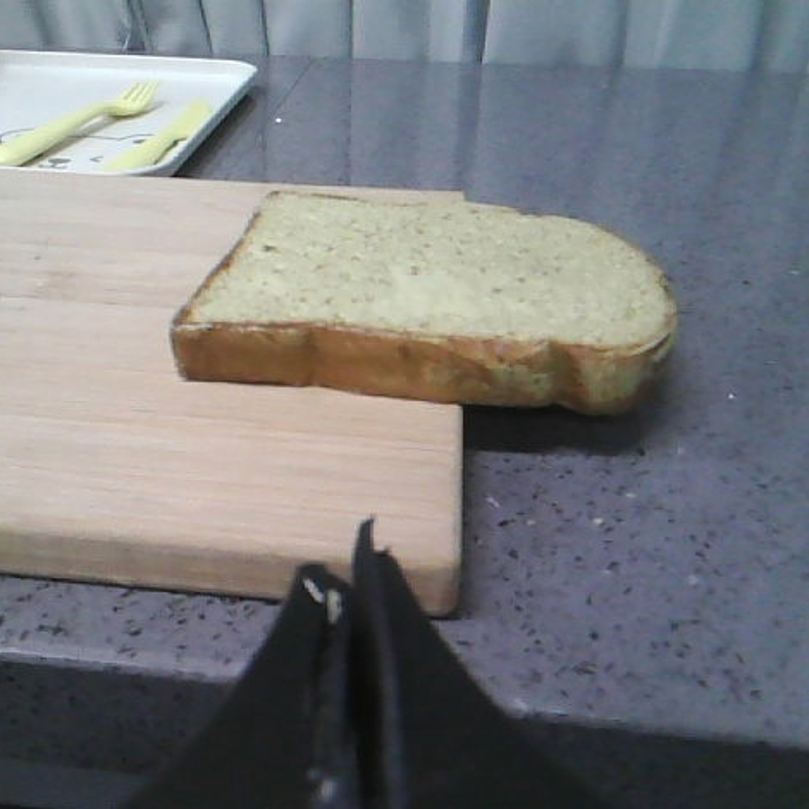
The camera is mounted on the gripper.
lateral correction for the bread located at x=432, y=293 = right
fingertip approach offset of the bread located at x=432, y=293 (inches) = 6.1
